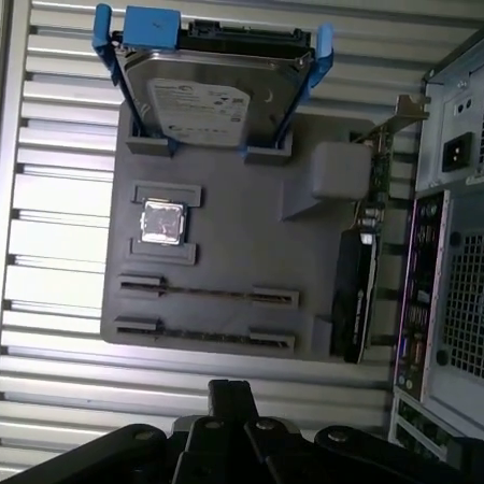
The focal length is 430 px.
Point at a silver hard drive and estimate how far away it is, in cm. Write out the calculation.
Location: (205, 102)
Edges: (110, 70), (310, 90)
Size in the image = √((310 − 110)² + (90 − 70)²) = 201 px
Real size ≈ 11.0 cm
Distance = focal length × real size / size in the image = 430 × 11.0 / 201 = 23.5 cm
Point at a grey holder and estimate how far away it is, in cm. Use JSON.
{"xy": [230, 237], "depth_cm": 35.4}
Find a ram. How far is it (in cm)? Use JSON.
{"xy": [205, 333], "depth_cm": 35.3}
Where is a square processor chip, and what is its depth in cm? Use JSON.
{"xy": [165, 225], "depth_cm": 34.3}
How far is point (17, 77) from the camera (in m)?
0.361
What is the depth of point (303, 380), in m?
0.362
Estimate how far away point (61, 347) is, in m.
0.364
